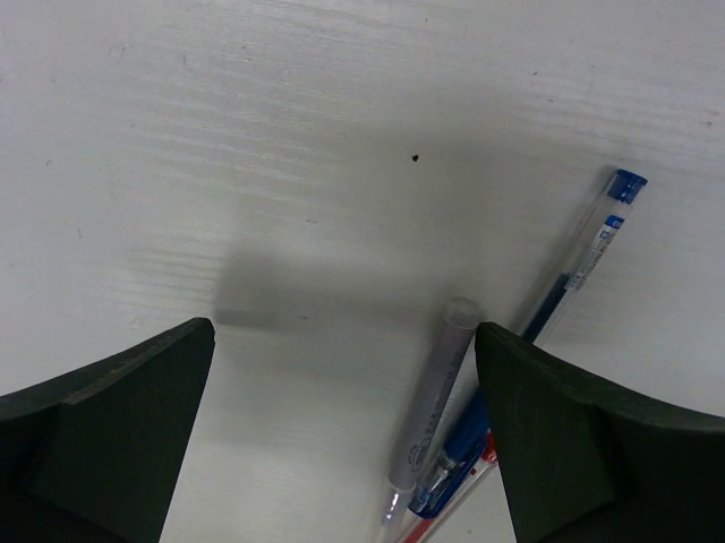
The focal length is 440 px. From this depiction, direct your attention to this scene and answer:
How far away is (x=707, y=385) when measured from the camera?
15.1cm

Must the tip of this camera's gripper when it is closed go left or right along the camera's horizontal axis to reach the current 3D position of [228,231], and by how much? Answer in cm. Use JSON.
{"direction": "left", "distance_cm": 3.5}

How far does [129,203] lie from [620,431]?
0.14 m

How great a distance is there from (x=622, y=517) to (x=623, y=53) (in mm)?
107

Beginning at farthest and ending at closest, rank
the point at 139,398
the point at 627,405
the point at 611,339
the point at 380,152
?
the point at 611,339
the point at 380,152
the point at 139,398
the point at 627,405

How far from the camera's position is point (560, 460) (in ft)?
0.28

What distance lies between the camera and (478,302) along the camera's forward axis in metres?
0.14

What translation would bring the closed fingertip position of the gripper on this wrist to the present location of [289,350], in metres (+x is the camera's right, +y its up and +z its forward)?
(-0.019, -0.008, 0.007)

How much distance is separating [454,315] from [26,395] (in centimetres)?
11.4

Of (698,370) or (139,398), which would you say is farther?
(698,370)

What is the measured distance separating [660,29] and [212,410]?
0.603ft

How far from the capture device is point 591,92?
0.378 ft

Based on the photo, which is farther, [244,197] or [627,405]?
[244,197]

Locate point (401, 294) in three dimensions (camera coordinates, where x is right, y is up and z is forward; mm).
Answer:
(14, -5, 144)

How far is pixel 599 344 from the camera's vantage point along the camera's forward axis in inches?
5.79

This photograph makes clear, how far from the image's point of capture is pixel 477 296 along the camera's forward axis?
0.14 m

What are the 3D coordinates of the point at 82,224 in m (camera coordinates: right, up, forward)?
(-0.089, 0.017, 0.141)

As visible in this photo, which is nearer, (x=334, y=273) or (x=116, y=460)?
(x=116, y=460)

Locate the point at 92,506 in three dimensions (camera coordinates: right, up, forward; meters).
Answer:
(-0.050, -0.043, 0.083)

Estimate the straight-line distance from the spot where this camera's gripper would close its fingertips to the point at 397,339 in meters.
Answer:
0.02

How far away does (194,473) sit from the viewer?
186mm

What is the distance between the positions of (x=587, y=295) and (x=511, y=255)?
29 mm

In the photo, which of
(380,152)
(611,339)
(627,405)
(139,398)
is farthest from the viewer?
(611,339)

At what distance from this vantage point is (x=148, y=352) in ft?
0.36

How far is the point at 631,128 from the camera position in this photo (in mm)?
118

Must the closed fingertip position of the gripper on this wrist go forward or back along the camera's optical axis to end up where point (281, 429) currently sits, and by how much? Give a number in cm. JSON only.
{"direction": "forward", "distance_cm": 2.3}

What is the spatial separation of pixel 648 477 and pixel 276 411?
131mm
